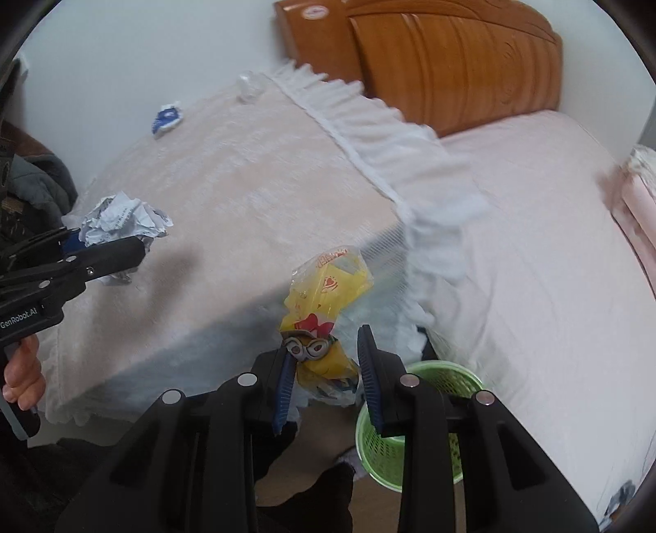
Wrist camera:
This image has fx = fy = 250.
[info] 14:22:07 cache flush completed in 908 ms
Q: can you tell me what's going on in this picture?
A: a gripper is reaching toward a yellow wrapper by a cloth-covered table, while another gripper on the left holds something crumpled and silvery, with a bed on the right.
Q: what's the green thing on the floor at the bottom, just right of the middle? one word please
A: basket
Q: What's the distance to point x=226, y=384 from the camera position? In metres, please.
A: approx. 0.072 m
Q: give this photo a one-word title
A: bedroom
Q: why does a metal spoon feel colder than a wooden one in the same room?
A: metal conducts heat away from your hand faster than wood does, so it feels colder even at the same temperature.
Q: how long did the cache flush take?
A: the cache flush took 908 ms.
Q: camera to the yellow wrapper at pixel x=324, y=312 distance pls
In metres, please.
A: approx. 0.096 m
